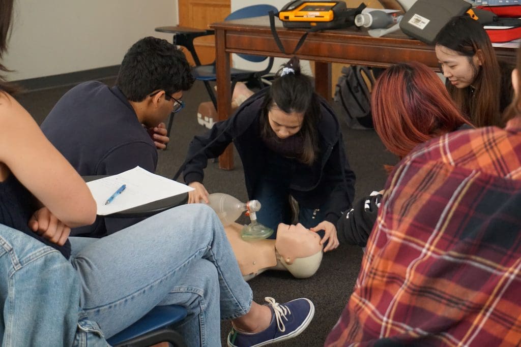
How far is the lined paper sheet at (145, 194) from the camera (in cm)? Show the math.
Edge pixels: (98, 215), (191, 187)
Real size ≈ 21.4 cm
Apparent size = sqrt((191 - 98)^2 + (215 - 187)^2) = 97 px
Focal length ≈ 610 px
Distance = focal length * real size / apparent size = 610 * 21.4 / 97 = 134.6 cm
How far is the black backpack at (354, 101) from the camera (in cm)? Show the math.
Edge pixels: (355, 65), (353, 128)
Real size ≈ 38.8 cm
Apparent size = sqrt((355 - 353)^2 + (128 - 65)^2) = 63 px
Distance = focal length * real size / apparent size = 610 * 38.8 / 63 = 375.7 cm
